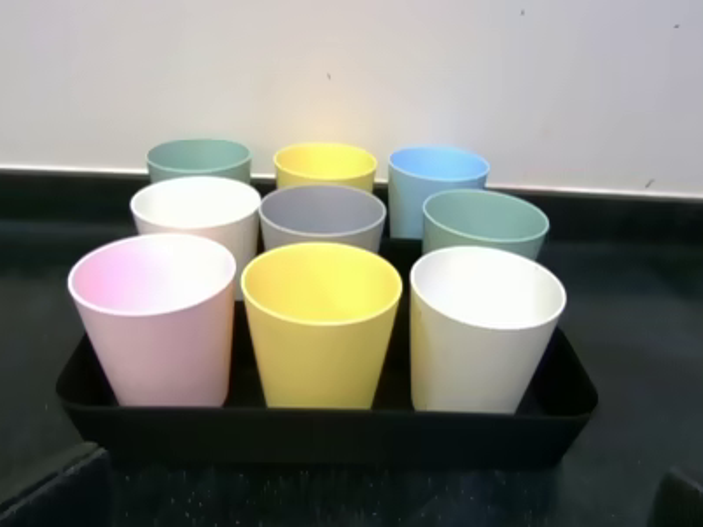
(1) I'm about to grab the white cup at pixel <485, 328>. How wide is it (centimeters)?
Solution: About 6.3cm.
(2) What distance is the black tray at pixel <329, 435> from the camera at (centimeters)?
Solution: About 26.5cm.
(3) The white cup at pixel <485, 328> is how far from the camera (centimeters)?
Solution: About 23.6cm.
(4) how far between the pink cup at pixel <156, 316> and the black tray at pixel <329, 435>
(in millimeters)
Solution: About 95mm.
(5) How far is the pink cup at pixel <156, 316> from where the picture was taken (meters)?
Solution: About 0.241m.
